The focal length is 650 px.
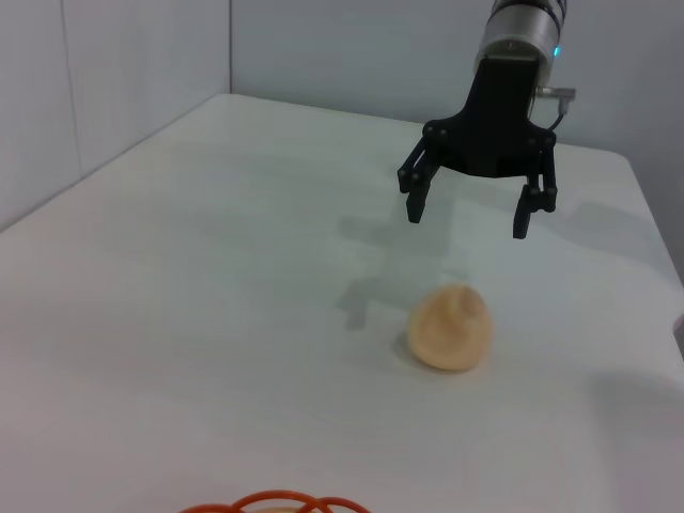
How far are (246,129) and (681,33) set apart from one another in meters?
0.56

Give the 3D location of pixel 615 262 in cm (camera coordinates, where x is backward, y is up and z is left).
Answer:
(-62.7, -0.3, -26.8)

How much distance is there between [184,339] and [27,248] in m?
0.18

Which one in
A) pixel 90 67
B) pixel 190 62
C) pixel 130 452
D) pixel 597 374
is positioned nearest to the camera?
pixel 130 452

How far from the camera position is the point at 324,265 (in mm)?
565

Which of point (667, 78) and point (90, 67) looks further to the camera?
point (667, 78)

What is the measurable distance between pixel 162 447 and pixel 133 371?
71 millimetres

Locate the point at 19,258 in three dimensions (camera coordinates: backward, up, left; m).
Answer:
(-0.528, 0.001, 0.253)

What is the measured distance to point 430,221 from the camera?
2.175 ft

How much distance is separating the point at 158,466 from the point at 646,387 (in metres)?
0.34

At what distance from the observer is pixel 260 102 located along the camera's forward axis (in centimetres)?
95.2

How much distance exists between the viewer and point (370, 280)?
55.2cm

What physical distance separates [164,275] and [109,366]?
11.6 cm

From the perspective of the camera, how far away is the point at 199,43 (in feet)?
2.77

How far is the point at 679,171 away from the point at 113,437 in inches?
32.81

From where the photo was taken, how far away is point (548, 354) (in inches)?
19.22

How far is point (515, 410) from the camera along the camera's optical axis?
43.0cm

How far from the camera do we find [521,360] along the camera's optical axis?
47.7 centimetres

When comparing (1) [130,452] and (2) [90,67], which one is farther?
(2) [90,67]

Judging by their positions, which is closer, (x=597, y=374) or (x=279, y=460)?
(x=279, y=460)

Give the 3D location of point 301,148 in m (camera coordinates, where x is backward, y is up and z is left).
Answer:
(-0.808, 0.138, 0.041)

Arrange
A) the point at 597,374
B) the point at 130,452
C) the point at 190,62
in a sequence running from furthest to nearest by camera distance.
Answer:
the point at 190,62, the point at 597,374, the point at 130,452

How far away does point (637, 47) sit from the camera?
84.5 cm
